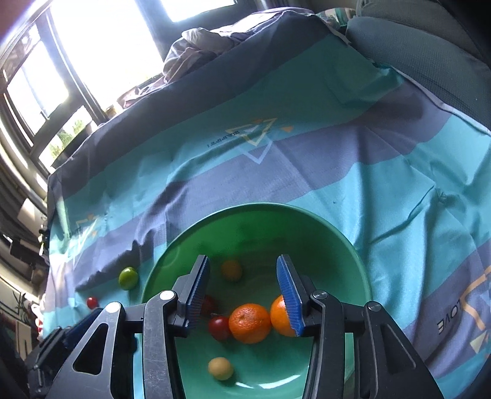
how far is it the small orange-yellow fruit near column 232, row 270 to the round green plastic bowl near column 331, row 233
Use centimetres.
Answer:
It comes to 12.5 centimetres.
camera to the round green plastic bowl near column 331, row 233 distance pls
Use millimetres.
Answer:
Estimated at 143 millimetres.
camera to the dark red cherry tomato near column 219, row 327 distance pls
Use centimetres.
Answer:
Somewhere near 17.0 centimetres.
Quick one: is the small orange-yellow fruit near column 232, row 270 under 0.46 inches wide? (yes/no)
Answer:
No.
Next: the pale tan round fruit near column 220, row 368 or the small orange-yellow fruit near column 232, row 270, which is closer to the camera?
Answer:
The pale tan round fruit is nearer the lens.
